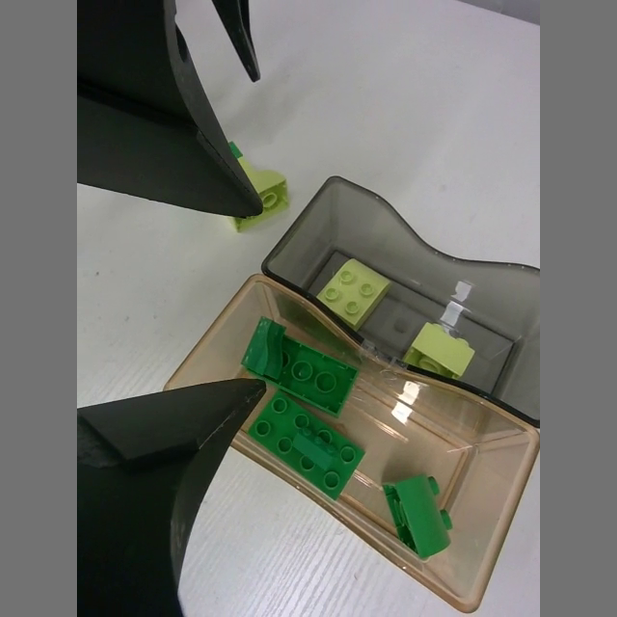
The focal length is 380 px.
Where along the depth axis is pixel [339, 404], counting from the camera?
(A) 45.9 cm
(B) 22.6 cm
(B) 22.6 cm
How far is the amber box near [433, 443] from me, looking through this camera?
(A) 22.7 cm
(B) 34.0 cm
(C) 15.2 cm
(A) 22.7 cm
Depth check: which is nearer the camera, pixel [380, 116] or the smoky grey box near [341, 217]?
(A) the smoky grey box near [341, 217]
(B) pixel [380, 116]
(A) the smoky grey box near [341, 217]
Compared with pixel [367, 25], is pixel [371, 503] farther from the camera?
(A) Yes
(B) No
(B) No
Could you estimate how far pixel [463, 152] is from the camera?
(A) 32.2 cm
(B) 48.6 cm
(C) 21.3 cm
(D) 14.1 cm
(A) 32.2 cm
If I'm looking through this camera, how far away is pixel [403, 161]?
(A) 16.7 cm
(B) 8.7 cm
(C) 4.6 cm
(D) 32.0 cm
(D) 32.0 cm
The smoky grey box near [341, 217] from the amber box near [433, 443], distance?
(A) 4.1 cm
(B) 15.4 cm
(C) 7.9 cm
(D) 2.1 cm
(B) 15.4 cm
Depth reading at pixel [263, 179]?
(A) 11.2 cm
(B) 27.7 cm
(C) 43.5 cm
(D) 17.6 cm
(B) 27.7 cm
